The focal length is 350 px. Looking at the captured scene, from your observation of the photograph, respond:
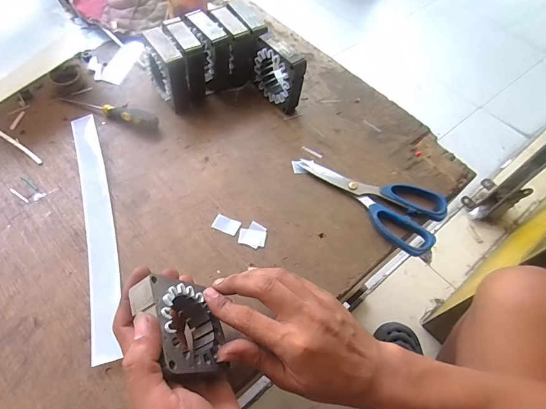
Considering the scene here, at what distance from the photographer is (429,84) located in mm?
1584

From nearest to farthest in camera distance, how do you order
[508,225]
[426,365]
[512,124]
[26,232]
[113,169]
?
1. [426,365]
2. [26,232]
3. [113,169]
4. [508,225]
5. [512,124]

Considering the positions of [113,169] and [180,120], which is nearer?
[113,169]

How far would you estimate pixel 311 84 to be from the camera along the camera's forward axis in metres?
0.542

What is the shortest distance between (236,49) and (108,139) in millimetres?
202

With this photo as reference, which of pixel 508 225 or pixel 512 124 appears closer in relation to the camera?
pixel 508 225

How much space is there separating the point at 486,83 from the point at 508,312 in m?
1.552

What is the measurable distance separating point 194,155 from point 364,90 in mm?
271

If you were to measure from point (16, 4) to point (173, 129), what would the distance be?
0.291 metres

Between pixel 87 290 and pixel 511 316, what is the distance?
439 millimetres

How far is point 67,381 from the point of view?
28.8cm

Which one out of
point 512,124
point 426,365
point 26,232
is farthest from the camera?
point 512,124

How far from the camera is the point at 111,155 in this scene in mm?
431

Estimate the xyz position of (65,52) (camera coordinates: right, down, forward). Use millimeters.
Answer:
(-301, -218, 513)

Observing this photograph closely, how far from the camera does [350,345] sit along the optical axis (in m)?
0.274

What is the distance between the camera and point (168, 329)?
0.230 m

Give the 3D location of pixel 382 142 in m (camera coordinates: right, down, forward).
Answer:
(0.145, -0.081, 0.493)

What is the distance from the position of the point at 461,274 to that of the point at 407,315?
20.5cm

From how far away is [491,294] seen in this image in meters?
0.398

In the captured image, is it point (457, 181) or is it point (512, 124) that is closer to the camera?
point (457, 181)

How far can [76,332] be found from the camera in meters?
0.312

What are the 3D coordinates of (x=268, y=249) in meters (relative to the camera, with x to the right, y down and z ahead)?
(-0.005, 0.050, 0.383)

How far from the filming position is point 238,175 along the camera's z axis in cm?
43.5
